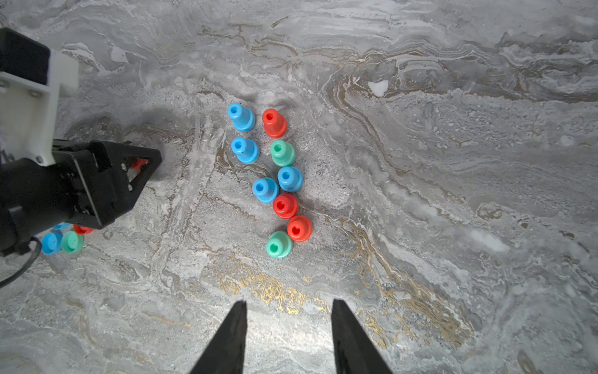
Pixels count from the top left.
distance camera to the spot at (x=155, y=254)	0.275 m
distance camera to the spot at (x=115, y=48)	0.319 m
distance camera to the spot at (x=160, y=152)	0.289 m
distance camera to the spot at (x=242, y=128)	0.263 m
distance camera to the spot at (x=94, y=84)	0.317 m
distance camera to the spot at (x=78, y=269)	0.287 m
